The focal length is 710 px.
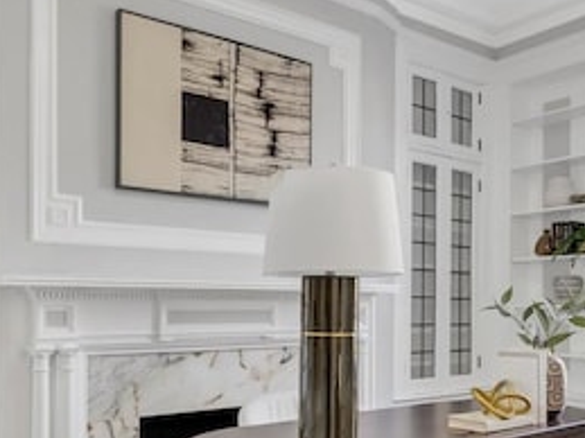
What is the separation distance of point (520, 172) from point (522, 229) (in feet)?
1.39

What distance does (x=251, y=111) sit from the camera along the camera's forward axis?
12.6 feet

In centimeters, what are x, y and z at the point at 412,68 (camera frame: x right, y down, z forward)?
(82, -99, 484)

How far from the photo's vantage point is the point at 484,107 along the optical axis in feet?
17.2

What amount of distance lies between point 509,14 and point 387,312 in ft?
7.25

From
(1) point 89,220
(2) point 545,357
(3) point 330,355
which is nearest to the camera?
(3) point 330,355

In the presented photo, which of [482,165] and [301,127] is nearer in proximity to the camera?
[301,127]

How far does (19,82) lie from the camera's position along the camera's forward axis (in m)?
3.17

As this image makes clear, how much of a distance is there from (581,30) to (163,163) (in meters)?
2.95

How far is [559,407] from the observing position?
2.56m

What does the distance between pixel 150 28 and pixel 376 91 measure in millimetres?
1508

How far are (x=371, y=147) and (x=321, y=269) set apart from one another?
2705 millimetres

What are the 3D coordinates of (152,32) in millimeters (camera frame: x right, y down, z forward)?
(-646, -861, 3553)

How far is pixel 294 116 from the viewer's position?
158 inches

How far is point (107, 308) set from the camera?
3212 mm

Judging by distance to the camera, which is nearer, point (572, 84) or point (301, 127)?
point (301, 127)

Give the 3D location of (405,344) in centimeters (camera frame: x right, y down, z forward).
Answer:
(74, 82, 450)

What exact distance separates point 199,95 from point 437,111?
1946mm

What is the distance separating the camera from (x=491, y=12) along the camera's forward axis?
488cm

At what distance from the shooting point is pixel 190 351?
11.4ft

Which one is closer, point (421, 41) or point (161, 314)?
point (161, 314)

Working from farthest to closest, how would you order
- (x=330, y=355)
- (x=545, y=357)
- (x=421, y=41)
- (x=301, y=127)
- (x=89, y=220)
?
1. (x=421, y=41)
2. (x=301, y=127)
3. (x=89, y=220)
4. (x=545, y=357)
5. (x=330, y=355)

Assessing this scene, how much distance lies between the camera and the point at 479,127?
5200mm
